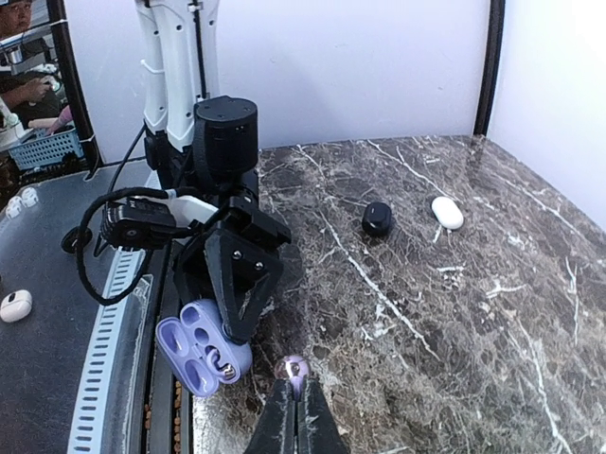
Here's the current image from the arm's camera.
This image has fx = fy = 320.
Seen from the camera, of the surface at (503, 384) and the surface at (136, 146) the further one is the surface at (136, 146).
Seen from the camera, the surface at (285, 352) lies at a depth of 30.5 centimetres.
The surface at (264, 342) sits 31.4 centimetres from the camera.
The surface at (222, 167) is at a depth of 28.7 centimetres.
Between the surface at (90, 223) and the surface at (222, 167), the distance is 35.1 centimetres.
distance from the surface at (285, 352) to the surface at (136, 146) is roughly 59.4 centimetres
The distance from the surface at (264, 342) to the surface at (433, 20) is 76.2 centimetres.
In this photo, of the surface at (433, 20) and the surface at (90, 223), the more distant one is the surface at (433, 20).
